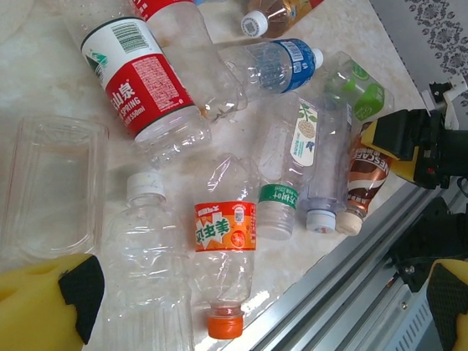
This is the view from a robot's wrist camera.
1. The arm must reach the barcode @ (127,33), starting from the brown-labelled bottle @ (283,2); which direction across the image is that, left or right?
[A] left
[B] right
A
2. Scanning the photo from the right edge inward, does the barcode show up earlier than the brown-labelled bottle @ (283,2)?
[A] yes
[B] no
B
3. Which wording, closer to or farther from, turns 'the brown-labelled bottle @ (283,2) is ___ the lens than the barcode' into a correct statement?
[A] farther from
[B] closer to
A
